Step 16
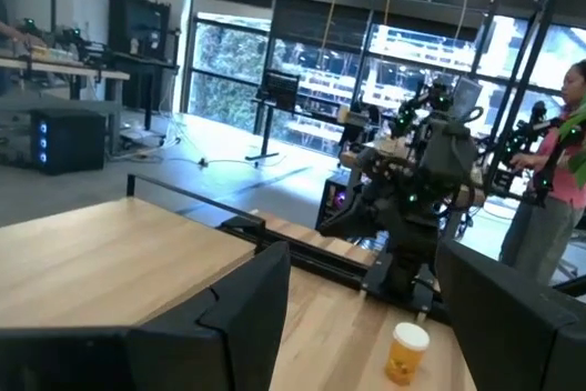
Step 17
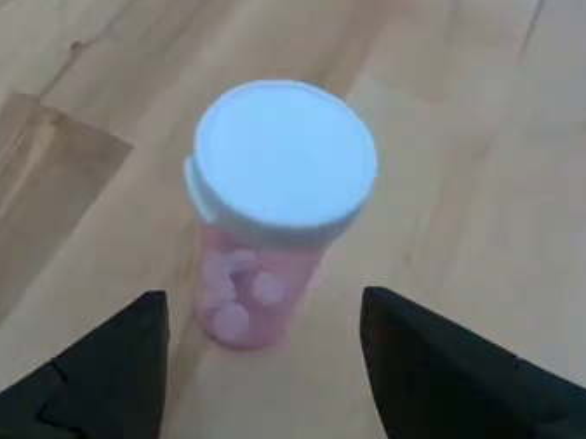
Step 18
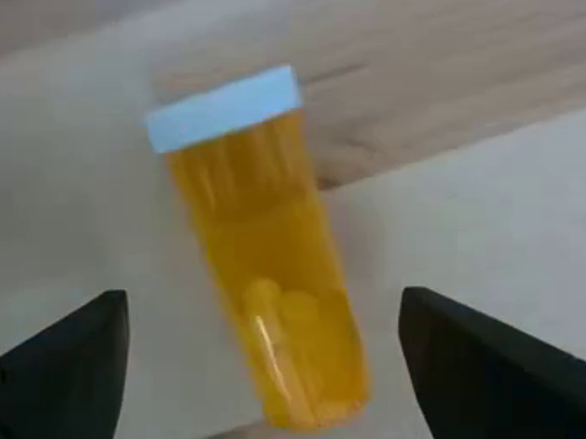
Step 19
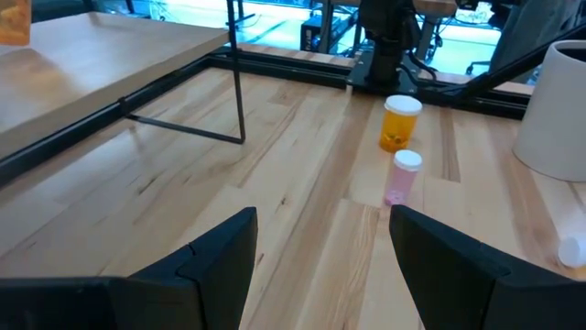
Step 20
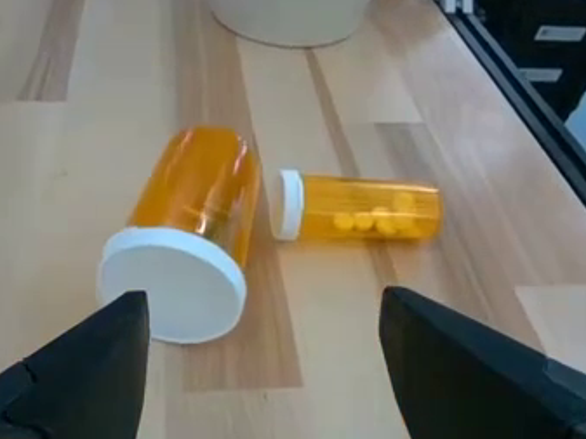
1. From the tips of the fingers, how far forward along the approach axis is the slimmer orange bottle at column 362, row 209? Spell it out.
four inches
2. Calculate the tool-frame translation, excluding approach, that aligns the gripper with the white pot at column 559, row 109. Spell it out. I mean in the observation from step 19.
twelve inches right; zero inches up
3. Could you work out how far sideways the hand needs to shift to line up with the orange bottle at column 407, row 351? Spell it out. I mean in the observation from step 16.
three inches right
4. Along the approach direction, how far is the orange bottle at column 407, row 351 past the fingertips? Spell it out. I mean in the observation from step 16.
ten inches
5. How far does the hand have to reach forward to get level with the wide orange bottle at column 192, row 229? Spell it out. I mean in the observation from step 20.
two inches
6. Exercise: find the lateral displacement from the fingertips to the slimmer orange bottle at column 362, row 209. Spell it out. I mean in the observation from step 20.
two inches right
